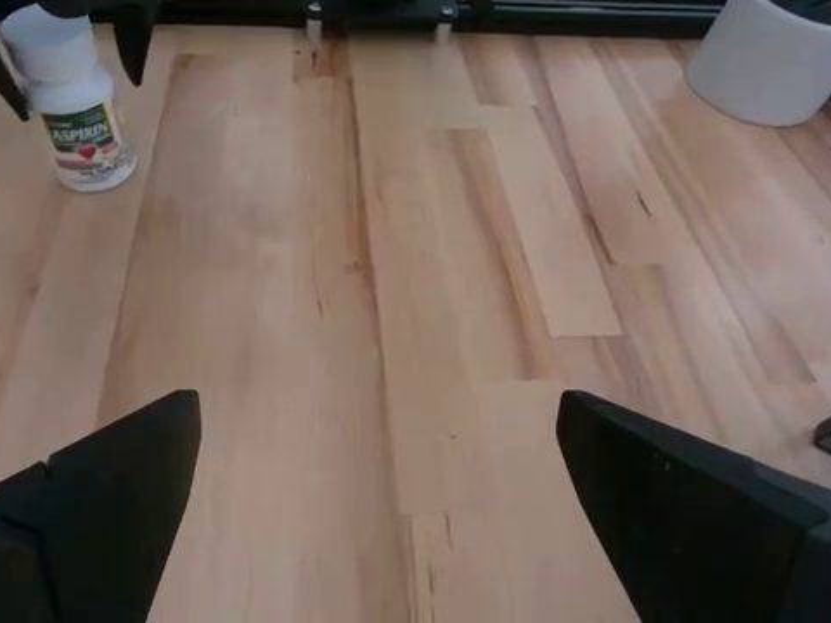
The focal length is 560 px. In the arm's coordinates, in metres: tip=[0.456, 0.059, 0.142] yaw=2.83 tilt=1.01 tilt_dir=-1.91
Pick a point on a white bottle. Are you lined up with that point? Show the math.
White bottle: pixel (51, 42)
Spot straight below the gripper: (345, 581)
Offset right in the picture ≈ -0.151 m
Offset up in the picture ≈ 0.225 m
Picture right, in the arm's axes = (cos(yaw), sin(yaw)) = (cos(2.83), sin(2.83)) = (-0.952, 0.307)
Picture up, in the arm's axes = (-sin(yaw), cos(yaw)) = (-0.307, -0.952)
Move = offset right · picture right + offset up · picture up = -0.151 · (-0.952, 0.307) + 0.225 · (-0.307, -0.952) = (0.075, -0.261) m
Goal = tip + move = (0.456, 0.059) + (0.075, -0.261) = (0.531, -0.202) m
Distance to move = √(0.075² + (-0.261)²) = 0.272 m
Lined up (within 0.02 m)? 0.272 ≥ 0.02, so no
